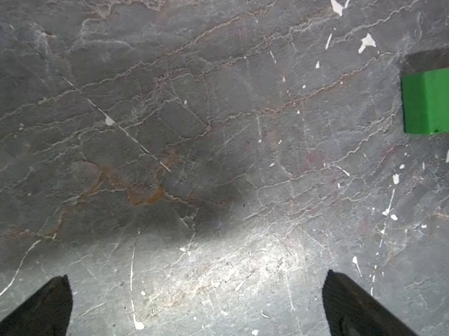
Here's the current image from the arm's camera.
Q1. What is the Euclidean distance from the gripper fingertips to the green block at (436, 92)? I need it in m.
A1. 0.146

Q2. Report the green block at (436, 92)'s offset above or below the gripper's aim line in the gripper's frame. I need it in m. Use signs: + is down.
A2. -0.050

